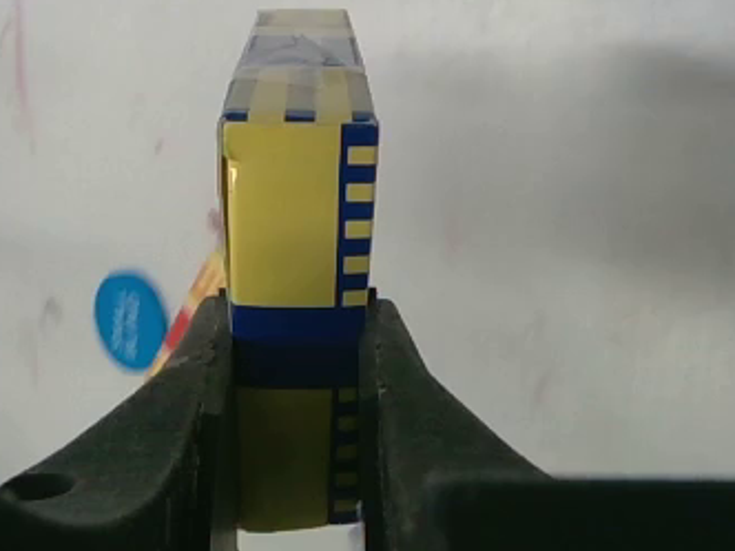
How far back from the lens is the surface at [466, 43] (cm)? 29.6 centimeters
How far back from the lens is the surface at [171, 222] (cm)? 40.0 centimeters
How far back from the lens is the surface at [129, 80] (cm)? 39.9 centimeters
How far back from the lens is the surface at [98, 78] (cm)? 41.1 centimeters
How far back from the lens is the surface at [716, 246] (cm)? 26.3 centimeters
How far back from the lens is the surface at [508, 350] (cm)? 31.2 centimeters
